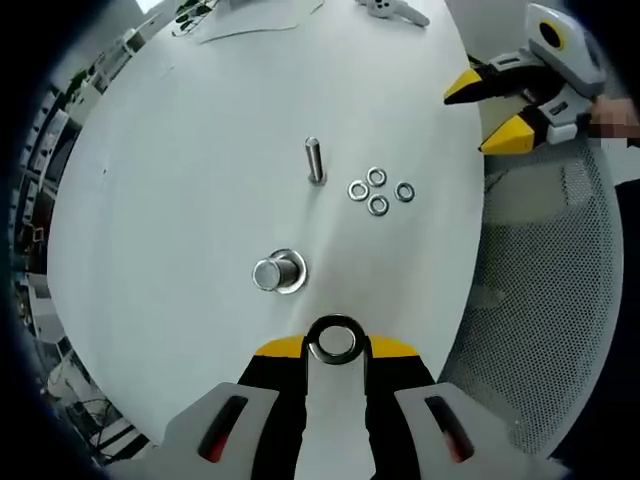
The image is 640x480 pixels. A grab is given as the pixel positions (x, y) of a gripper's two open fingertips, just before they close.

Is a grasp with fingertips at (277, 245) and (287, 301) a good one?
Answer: Yes

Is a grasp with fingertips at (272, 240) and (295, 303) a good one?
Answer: Yes

